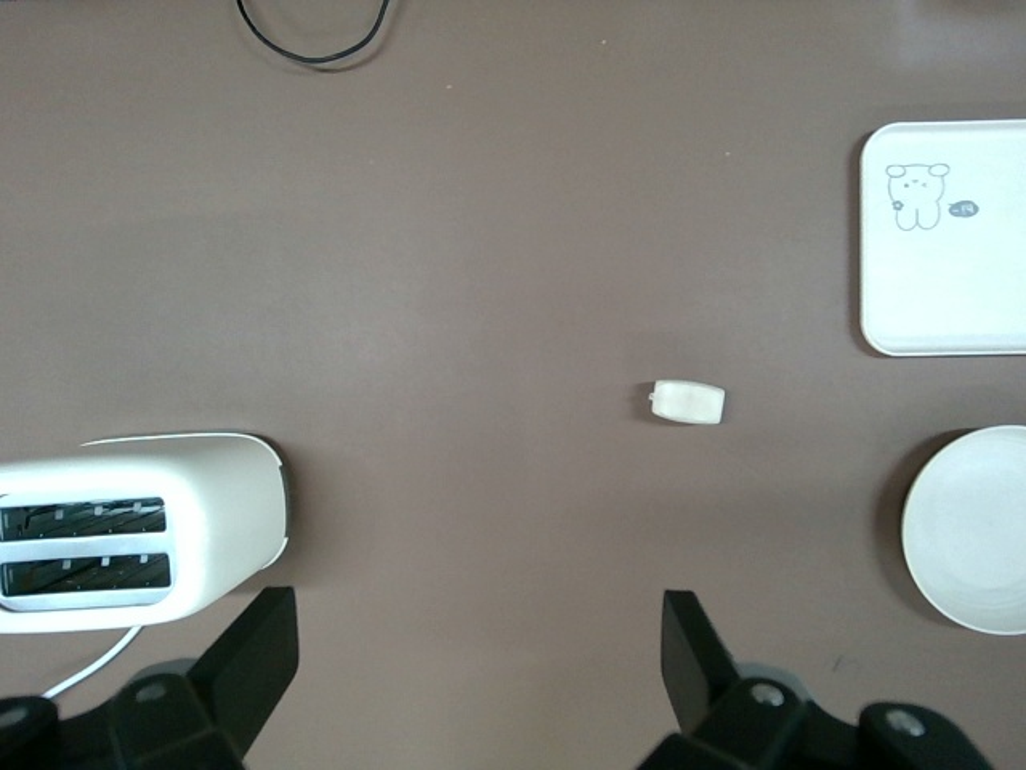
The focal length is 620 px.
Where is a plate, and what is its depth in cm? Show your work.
Pixel: (964, 525)
Opposite edges: (964, 437), (964, 624)
Size in pixels = 624 − 437 = 187 px
Actual size ≈ 18.2 cm
Depth = focal length × actual size / size in pixels = 620 × 18.2 / 187 = 60.3 cm
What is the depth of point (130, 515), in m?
0.503
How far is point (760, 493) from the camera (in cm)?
61.0
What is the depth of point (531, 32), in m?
0.595
